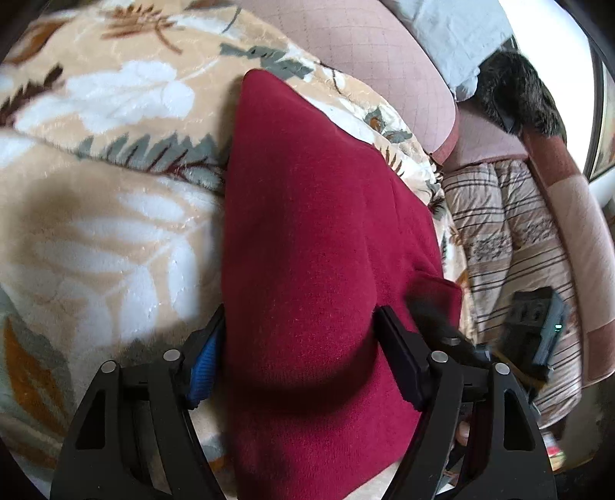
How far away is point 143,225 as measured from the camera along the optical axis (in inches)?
3.87

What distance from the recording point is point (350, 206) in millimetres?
115

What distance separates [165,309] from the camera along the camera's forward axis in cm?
9.7

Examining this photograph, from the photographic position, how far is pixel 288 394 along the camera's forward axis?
0.08 meters

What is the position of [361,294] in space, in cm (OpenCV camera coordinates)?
(2.5, 1.8, 10.4)

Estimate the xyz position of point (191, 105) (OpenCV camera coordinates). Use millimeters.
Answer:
(-81, -107, 132)

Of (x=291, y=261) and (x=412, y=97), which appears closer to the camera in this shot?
(x=291, y=261)

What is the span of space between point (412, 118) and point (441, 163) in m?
0.23

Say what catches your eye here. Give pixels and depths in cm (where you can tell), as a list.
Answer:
- dark red knit garment (308, 246): 10.0 cm
- beige leaf-print blanket (96, 200)
- striped quilt (511, 238)

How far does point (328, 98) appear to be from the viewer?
0.940 feet

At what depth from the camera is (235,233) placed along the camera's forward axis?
116mm

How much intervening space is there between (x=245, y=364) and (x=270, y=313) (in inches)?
0.98

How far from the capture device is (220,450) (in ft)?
0.29

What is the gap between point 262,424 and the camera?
0.270 feet

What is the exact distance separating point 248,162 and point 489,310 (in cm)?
64.9

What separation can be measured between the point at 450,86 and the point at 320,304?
0.73 m

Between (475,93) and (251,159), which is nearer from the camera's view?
(251,159)

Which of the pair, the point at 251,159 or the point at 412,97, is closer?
the point at 251,159
